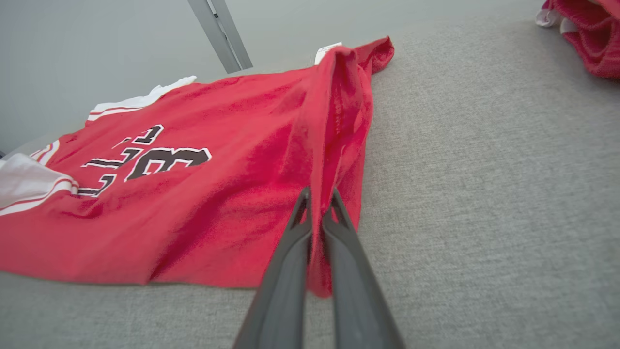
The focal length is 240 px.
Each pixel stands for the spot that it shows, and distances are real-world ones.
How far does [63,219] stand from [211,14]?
0.567 m

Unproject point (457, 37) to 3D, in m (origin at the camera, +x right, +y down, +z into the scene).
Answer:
(0.155, -0.141, 0.242)

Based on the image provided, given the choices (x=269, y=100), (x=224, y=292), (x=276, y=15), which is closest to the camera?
(x=224, y=292)

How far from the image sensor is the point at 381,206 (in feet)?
0.441

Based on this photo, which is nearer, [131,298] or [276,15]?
[131,298]

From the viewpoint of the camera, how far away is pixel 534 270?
0.325 feet

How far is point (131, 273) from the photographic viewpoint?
14.0cm

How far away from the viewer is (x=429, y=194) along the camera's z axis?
0.433ft

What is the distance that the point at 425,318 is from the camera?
0.099 m

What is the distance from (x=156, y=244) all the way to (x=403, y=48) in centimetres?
28.3

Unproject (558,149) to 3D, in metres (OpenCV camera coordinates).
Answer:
(0.143, -0.014, 0.130)

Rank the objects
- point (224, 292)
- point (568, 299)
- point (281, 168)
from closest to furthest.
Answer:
point (568, 299) < point (224, 292) < point (281, 168)

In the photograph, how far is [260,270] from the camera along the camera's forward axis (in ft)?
0.406

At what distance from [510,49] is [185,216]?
0.294 metres

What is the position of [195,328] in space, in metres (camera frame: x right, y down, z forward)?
(-0.057, 0.079, 0.120)

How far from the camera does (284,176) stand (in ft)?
0.481

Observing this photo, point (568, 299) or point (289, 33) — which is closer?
point (568, 299)

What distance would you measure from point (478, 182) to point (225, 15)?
0.649m

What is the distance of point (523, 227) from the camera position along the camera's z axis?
11.0 cm

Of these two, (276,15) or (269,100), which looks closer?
(269,100)

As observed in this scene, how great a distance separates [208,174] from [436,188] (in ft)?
0.464

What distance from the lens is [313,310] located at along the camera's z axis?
0.111 meters

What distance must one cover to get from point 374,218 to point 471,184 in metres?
0.056
